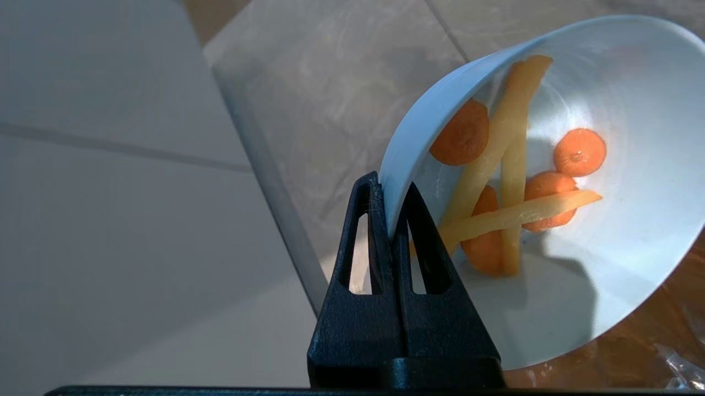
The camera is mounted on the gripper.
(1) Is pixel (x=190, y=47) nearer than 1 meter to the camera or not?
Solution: yes
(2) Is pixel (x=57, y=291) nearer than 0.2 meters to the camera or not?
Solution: no
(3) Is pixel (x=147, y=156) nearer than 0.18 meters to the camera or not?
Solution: no
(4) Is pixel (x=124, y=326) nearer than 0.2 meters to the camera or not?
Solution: no
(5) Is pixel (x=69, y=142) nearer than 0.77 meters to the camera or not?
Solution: yes
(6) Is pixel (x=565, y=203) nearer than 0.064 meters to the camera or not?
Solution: no
